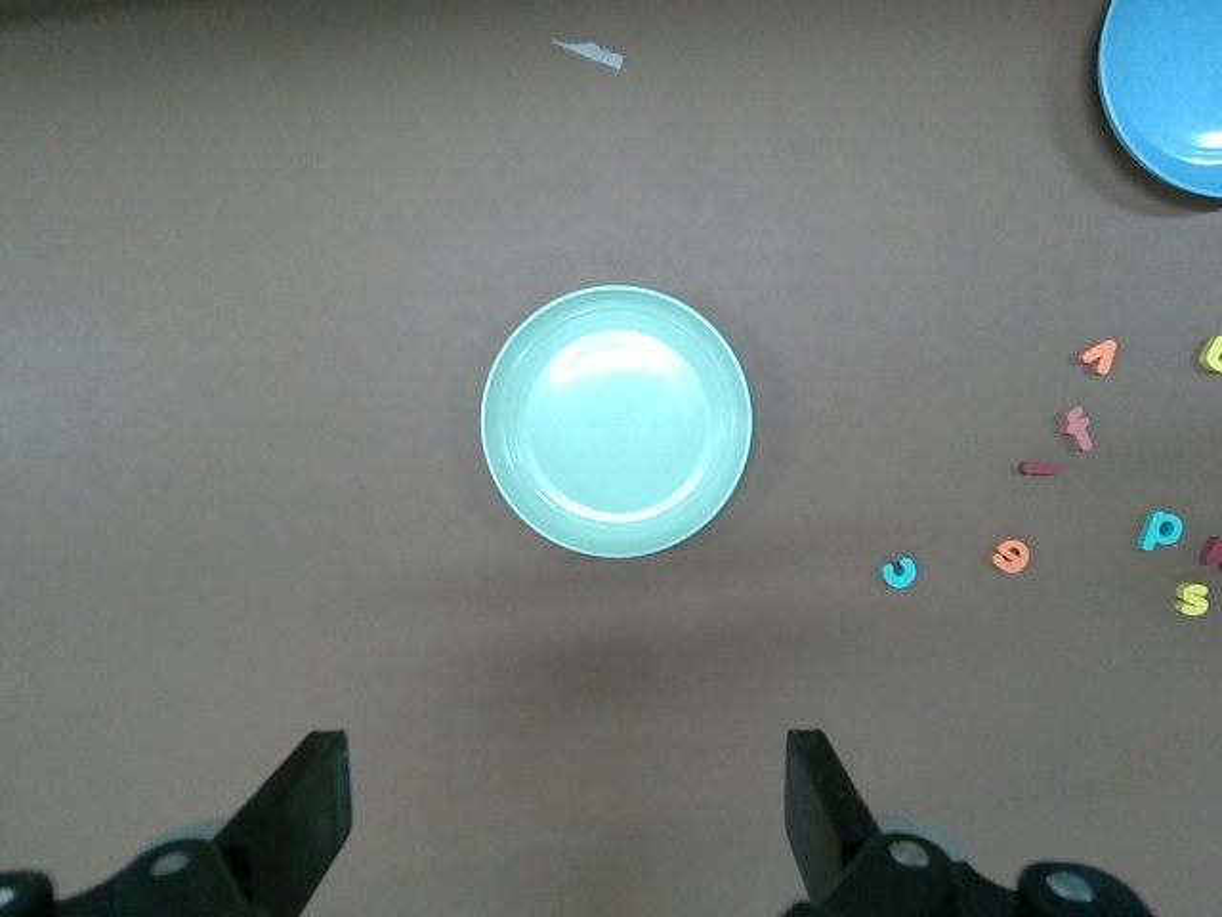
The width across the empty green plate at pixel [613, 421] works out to 19.9 cm.
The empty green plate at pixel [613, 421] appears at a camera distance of 55.4 cm.
